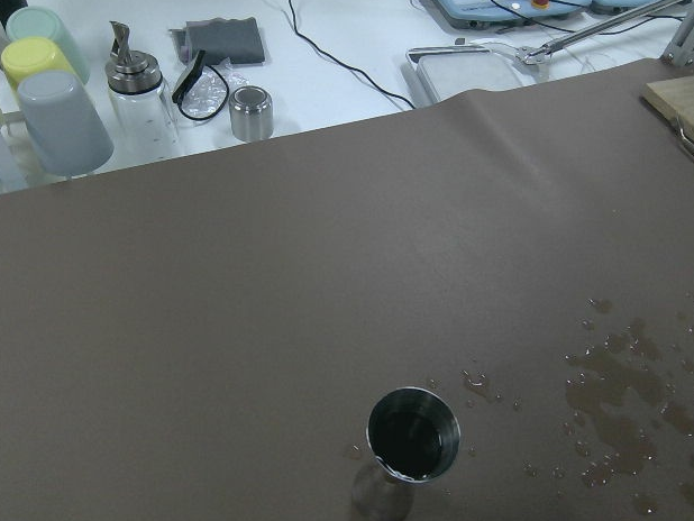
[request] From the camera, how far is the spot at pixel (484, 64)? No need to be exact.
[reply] Roughly 81 cm.
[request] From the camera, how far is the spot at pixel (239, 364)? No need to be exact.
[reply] The camera is 40 cm from the spot at pixel (239, 364).
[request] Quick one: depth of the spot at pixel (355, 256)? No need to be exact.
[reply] Depth: 47 cm.
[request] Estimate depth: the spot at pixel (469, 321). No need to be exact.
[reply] 44 cm from the camera.
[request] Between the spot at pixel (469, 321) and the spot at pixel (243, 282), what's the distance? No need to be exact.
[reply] It comes to 19 cm.
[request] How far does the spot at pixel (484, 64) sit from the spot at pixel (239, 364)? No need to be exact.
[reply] My estimate is 63 cm.
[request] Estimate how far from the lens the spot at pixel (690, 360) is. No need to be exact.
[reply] Somewhere near 43 cm.
